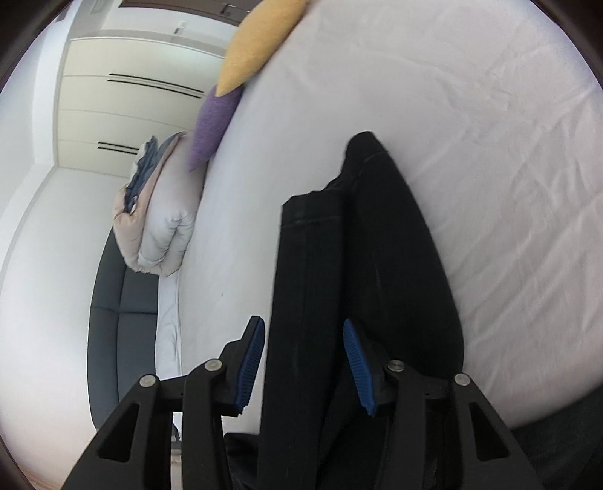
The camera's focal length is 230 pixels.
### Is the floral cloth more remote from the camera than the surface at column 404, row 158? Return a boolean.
I don't see a floral cloth.

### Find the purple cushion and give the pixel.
column 212, row 124

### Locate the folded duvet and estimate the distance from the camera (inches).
column 162, row 225, 32.2 in

